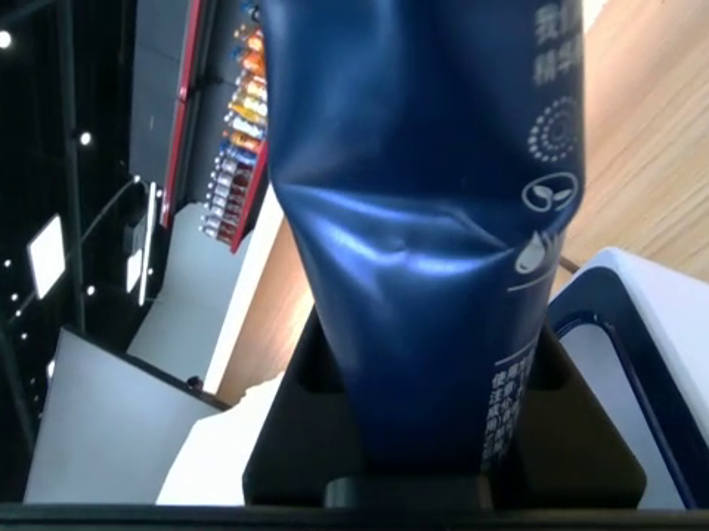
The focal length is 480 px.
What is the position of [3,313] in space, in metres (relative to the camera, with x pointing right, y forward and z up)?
(-2.395, 3.445, -0.328)

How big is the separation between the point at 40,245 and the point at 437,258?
163.19 inches

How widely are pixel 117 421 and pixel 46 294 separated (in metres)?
3.629

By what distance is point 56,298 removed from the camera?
3896 millimetres

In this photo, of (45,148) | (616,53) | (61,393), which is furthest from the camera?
(45,148)

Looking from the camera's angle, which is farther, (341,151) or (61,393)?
(61,393)

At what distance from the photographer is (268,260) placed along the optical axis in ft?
1.372

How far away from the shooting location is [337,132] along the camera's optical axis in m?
0.048

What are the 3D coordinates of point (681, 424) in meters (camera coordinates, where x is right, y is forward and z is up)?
(0.069, 0.098, -0.034)

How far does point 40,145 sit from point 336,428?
385.7 centimetres

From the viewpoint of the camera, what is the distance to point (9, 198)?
3167 mm

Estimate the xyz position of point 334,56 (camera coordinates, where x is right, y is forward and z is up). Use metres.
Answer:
(-0.002, 0.045, 0.019)

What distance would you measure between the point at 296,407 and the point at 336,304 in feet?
0.087

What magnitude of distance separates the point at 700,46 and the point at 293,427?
0.971ft

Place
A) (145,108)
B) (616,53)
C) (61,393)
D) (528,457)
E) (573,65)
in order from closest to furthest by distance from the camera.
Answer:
1. (573,65)
2. (528,457)
3. (616,53)
4. (61,393)
5. (145,108)

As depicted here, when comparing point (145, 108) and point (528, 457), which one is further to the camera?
point (145, 108)

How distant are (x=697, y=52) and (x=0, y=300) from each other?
405.7cm

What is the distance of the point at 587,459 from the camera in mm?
66

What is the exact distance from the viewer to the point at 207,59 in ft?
6.202

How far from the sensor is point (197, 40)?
5.866 feet

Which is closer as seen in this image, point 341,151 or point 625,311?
point 341,151

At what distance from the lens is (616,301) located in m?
0.124

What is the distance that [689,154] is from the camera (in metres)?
0.224
